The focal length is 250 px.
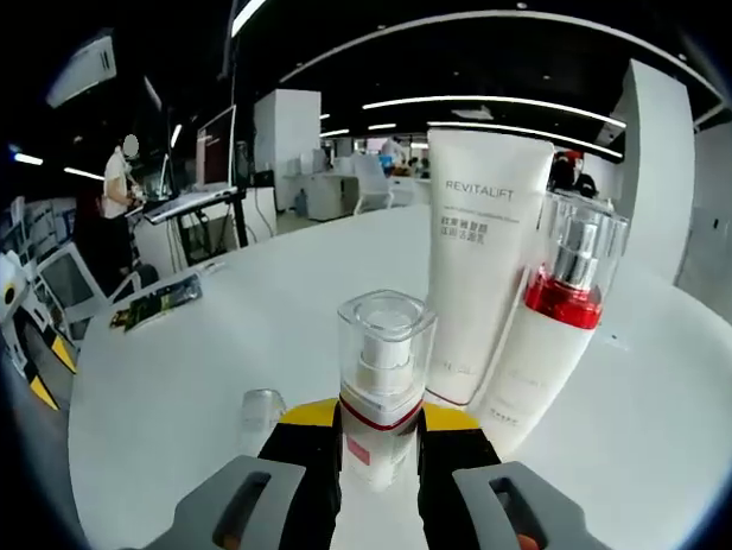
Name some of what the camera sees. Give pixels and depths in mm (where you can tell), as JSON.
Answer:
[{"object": "red-collared pump bottle", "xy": [557, 329], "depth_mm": 77}, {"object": "white Revitalift tube", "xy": [484, 258], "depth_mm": 101}, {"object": "clear-capped pump bottle", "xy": [383, 377]}]

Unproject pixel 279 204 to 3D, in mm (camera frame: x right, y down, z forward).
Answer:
(-1536, -1246, 4147)

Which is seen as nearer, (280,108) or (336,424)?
(336,424)

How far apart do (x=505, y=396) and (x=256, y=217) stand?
6.528ft

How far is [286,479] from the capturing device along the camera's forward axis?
0.05m

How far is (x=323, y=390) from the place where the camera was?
0.626 ft

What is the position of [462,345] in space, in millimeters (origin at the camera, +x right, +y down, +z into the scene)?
(49, 36, 119)

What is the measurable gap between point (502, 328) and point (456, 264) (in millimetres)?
39

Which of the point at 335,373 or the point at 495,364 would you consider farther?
the point at 335,373

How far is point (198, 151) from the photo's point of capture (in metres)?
0.67

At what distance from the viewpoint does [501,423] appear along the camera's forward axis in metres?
0.11

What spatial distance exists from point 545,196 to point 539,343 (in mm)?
61

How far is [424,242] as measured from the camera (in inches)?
21.00

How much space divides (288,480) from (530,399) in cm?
11.0

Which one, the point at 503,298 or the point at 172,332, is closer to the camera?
the point at 503,298

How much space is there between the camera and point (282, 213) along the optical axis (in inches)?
167.23

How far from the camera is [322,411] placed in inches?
3.43

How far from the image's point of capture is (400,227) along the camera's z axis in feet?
2.10
